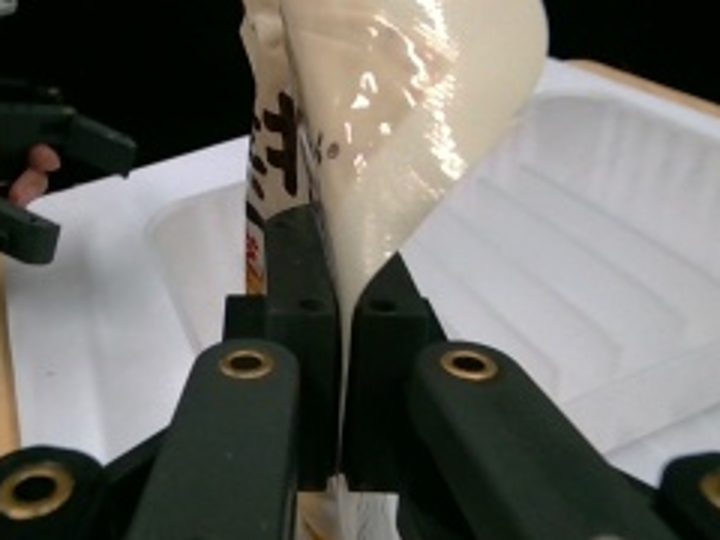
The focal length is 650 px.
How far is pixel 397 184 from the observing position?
0.089m

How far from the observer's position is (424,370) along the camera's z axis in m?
0.075

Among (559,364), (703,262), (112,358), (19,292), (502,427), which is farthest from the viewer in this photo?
(19,292)

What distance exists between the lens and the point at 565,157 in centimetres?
35.3

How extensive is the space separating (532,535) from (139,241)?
41.0 cm

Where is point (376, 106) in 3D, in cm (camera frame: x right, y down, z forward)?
(0.2, -2.2, 9.0)

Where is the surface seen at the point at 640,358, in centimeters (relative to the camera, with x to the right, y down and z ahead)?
(9.8, 3.1, 25.0)

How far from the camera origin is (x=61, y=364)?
0.337 metres

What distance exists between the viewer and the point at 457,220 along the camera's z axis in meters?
0.343

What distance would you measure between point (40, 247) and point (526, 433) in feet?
0.846

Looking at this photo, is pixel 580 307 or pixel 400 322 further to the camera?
pixel 580 307

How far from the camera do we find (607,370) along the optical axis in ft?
0.806

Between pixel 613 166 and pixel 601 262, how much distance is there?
6.1 centimetres

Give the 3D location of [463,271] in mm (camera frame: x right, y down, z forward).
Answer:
(48, 0, 321)

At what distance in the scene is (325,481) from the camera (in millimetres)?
88

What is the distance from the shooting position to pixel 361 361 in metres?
0.084

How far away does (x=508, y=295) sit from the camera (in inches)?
11.49

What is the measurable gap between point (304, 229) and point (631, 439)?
224 millimetres

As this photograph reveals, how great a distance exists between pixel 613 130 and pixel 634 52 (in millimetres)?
1130

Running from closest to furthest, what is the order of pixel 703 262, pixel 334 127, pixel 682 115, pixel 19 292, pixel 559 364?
pixel 334 127 < pixel 559 364 < pixel 703 262 < pixel 19 292 < pixel 682 115

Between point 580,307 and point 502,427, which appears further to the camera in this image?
point 580,307

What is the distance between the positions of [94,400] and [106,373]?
0.019m

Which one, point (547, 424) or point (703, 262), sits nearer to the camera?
point (547, 424)
